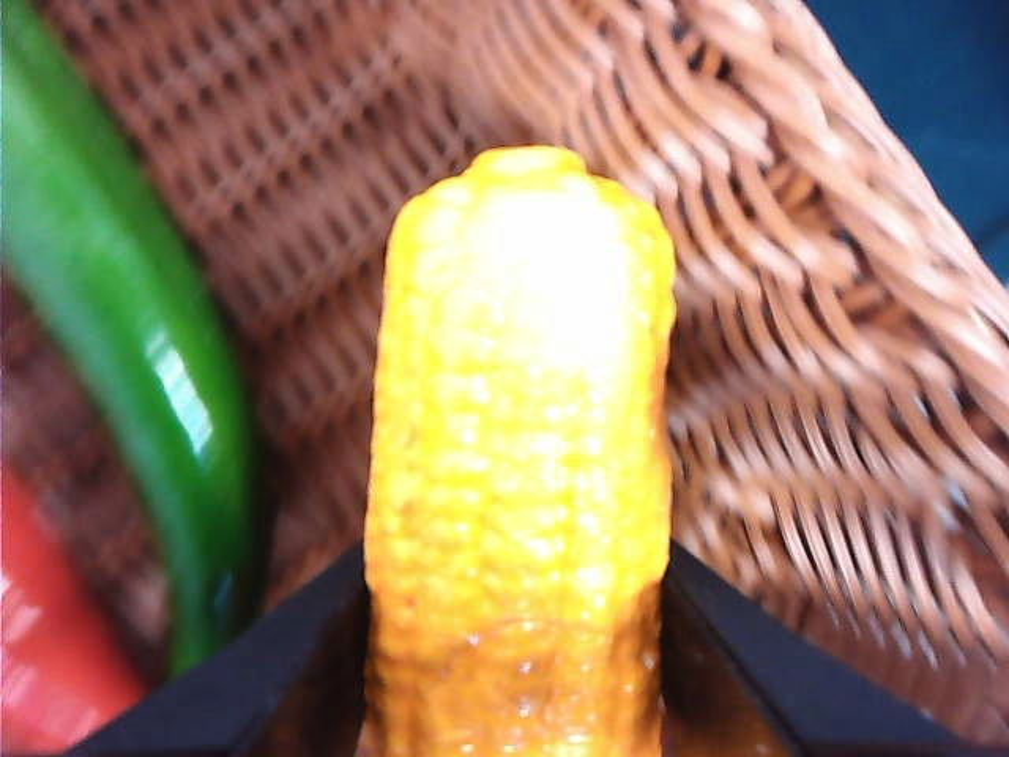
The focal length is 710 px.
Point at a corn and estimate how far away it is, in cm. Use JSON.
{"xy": [521, 458], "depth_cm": 8.3}
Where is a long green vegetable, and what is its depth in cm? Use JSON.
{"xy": [142, 365], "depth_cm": 11.4}
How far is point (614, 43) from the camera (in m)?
0.11
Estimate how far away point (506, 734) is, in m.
0.08
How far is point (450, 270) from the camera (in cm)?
8.6
